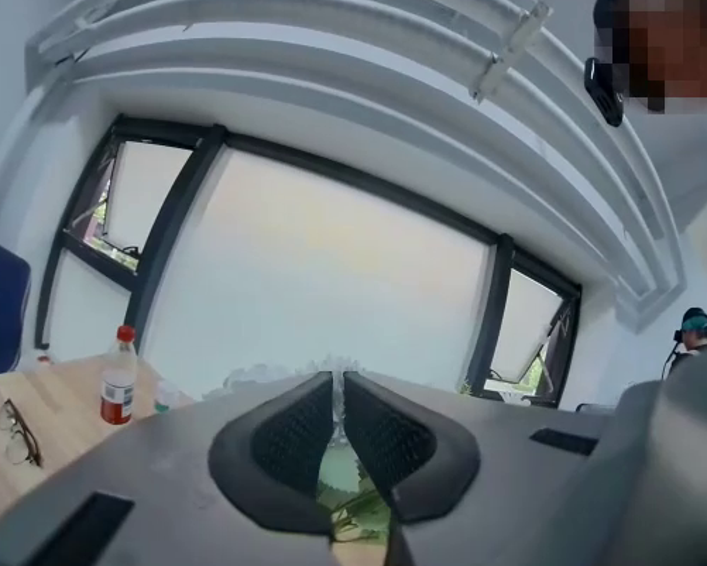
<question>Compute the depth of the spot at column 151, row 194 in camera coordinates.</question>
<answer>~77.8cm</answer>
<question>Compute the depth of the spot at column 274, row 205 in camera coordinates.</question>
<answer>~89.1cm</answer>
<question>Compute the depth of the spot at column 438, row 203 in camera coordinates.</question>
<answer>~97.9cm</answer>
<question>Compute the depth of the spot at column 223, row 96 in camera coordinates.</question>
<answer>~56.7cm</answer>
